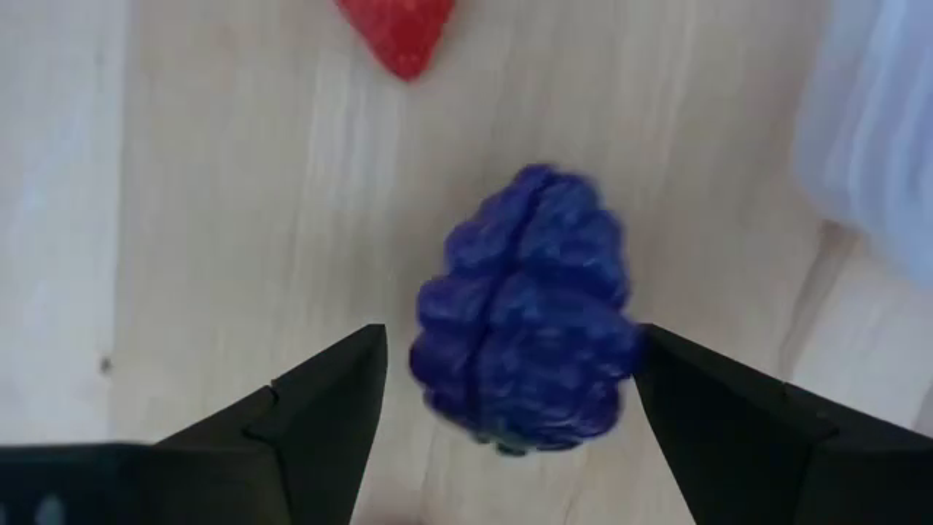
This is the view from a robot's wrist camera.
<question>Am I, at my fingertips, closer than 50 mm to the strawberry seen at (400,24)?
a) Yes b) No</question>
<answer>b</answer>
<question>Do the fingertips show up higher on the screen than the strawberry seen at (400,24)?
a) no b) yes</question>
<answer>a</answer>
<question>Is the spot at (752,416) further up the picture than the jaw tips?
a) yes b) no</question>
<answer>b</answer>
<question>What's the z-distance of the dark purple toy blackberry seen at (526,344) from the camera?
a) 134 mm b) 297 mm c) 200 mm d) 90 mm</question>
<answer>d</answer>
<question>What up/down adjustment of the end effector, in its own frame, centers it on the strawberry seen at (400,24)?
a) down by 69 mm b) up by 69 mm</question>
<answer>b</answer>
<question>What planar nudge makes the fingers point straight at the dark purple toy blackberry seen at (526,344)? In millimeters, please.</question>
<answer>Right by 1 mm and up by 11 mm</answer>
